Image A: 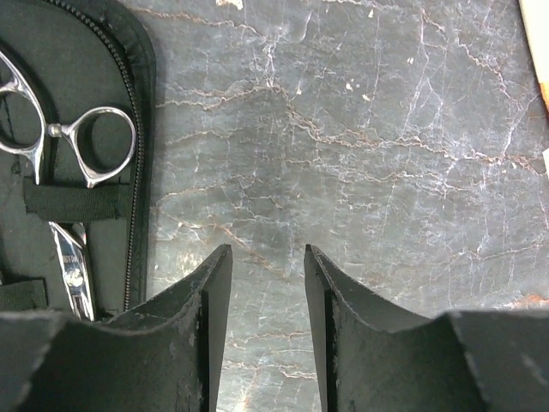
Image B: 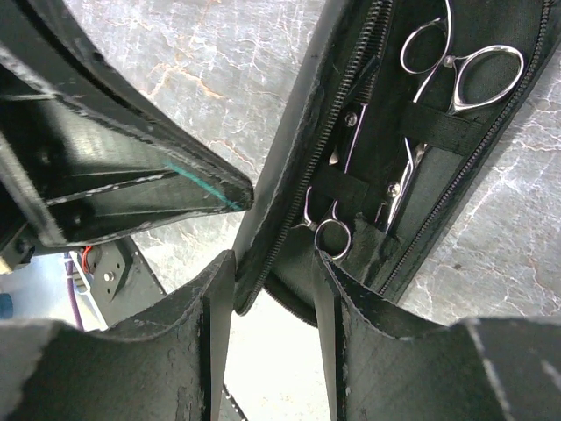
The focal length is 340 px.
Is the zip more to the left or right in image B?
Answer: right
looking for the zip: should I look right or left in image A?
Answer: left
